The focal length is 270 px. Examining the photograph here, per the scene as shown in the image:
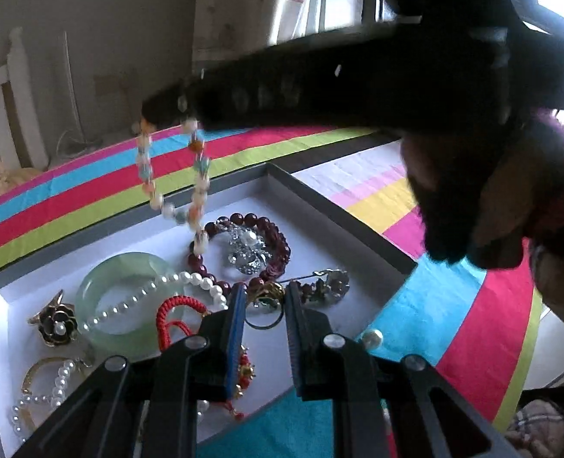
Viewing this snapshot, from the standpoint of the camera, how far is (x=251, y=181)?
25.3 cm

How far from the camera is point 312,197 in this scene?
0.224m

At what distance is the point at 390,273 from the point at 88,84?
1097 millimetres

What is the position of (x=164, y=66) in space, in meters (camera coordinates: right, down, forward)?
(-0.465, -0.664, 0.856)

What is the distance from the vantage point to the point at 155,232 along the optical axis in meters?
0.208

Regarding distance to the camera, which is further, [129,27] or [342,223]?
[129,27]

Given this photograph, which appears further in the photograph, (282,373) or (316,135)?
(316,135)

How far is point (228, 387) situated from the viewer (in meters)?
0.066

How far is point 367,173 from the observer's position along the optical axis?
0.329m

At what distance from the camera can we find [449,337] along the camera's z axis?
15.3cm

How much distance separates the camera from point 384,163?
1.178 ft

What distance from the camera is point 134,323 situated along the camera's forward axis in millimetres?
130

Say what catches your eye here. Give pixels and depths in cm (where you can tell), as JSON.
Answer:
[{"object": "bright striped cloth", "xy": [460, 331], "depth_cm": 15.7}, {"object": "dark red bead bracelet", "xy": [281, 242]}, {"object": "small ring", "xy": [262, 318]}, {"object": "silver brooch", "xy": [245, 247], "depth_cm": 19.0}, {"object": "jade bangle", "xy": [123, 296]}, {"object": "necklace", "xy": [174, 184]}]

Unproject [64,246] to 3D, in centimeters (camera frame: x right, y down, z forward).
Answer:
(-17.0, 1.4, 15.8)

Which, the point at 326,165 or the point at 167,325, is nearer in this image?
the point at 167,325

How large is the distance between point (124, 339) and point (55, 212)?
225 millimetres

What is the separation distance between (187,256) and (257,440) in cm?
14.0

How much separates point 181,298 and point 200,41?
89.0cm
